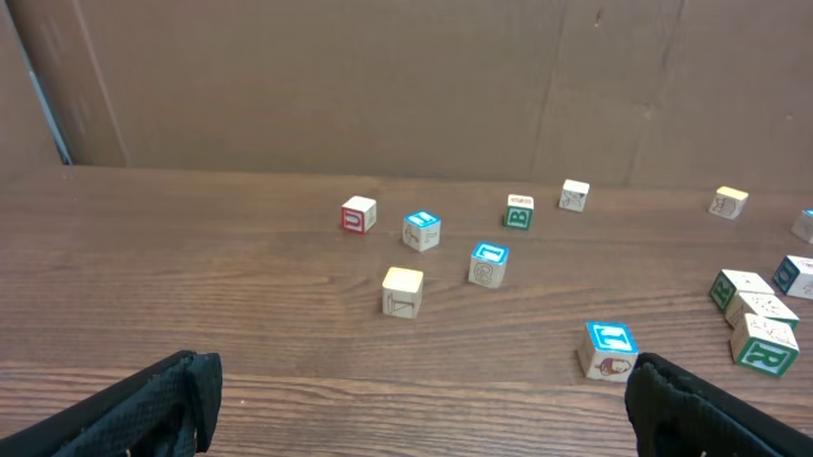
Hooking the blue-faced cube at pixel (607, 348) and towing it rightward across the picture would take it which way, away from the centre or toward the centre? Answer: away from the centre
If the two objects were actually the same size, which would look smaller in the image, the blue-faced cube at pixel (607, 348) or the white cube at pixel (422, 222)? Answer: the white cube
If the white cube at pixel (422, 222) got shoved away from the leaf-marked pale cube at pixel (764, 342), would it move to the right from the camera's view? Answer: no
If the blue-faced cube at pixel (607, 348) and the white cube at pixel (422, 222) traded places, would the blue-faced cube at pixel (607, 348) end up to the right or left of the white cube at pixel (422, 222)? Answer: left
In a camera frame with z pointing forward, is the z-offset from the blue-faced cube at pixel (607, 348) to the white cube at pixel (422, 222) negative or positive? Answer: positive
